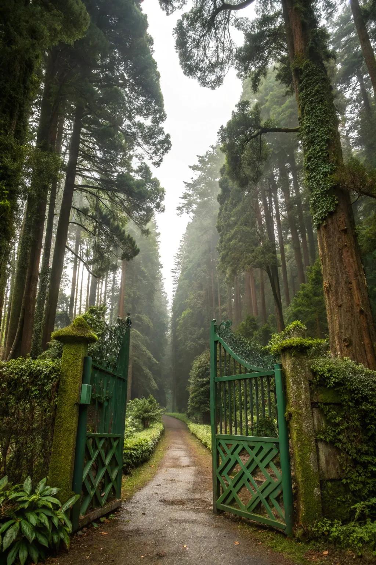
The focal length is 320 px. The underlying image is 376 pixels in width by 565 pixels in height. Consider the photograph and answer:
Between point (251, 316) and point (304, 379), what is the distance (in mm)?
16009

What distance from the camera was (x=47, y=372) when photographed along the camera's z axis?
388cm

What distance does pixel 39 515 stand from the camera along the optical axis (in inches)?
119

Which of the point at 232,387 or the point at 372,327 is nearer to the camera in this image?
the point at 232,387

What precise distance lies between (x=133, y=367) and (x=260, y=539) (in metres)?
27.1

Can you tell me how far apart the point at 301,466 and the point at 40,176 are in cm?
865

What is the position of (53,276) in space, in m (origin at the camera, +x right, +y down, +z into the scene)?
(-5.10, -0.23, 12.03)

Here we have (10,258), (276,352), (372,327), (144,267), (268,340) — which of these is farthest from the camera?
(144,267)

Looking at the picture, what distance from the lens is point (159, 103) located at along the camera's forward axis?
582 inches

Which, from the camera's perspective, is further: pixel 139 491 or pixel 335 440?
pixel 139 491

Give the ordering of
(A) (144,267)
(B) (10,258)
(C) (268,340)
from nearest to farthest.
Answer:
(B) (10,258), (C) (268,340), (A) (144,267)

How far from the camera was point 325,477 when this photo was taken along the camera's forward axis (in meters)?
3.54

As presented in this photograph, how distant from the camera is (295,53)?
8.23 meters

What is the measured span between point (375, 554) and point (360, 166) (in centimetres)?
638

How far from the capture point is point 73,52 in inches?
464

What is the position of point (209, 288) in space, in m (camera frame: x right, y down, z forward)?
(2.43, 0.63, 35.19)

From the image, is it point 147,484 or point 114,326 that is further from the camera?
point 147,484

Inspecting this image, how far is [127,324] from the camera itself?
5.88 metres

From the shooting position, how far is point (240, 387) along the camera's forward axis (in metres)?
4.72

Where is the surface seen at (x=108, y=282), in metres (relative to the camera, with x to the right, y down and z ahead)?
(-9.22, -0.02, 36.59)

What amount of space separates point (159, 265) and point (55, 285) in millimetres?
28828

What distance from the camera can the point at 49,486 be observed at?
3.42m

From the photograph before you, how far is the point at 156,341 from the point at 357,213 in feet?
88.7
